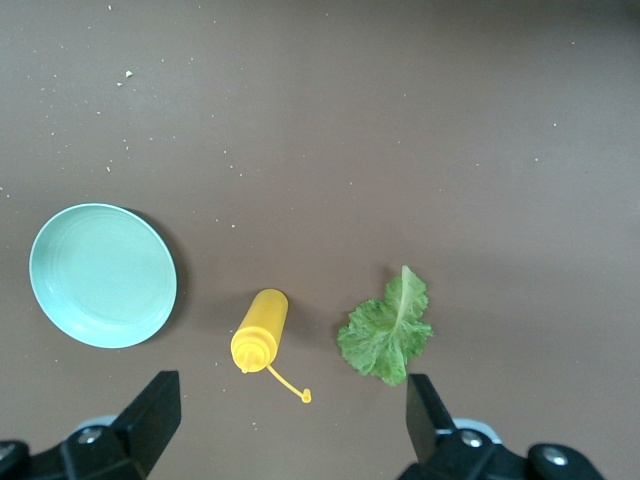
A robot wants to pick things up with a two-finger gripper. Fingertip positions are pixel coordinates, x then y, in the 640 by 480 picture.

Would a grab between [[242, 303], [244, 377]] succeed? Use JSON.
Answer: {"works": true}

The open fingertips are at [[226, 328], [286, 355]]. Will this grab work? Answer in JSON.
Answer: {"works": true}

